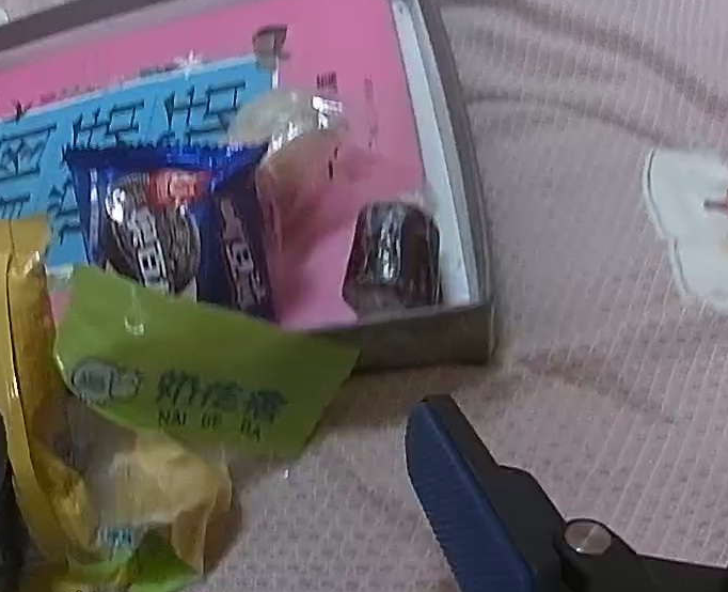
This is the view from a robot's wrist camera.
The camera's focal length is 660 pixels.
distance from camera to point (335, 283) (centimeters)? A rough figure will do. Around 21 cm
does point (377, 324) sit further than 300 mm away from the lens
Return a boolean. False
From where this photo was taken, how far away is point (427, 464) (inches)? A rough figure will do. Around 4 in
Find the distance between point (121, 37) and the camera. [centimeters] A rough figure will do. Around 32 cm
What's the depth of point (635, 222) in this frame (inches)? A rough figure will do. Around 8 in
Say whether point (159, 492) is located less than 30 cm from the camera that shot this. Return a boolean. True
